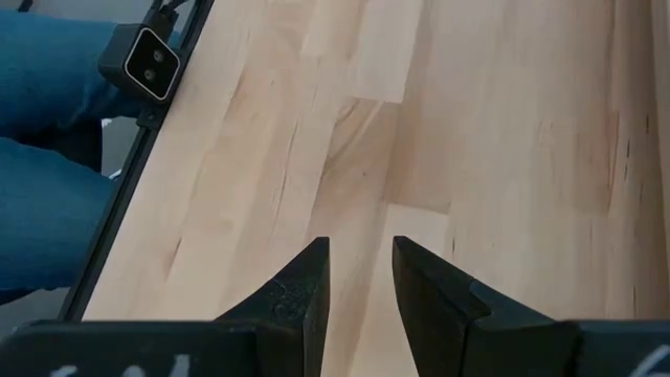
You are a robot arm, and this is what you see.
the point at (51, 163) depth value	45.6 centimetres
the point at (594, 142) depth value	22.4 centimetres
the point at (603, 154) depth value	22.1 centimetres
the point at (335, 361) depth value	21.0 centimetres
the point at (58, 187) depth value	43.4 centimetres
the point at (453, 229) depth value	22.2 centimetres
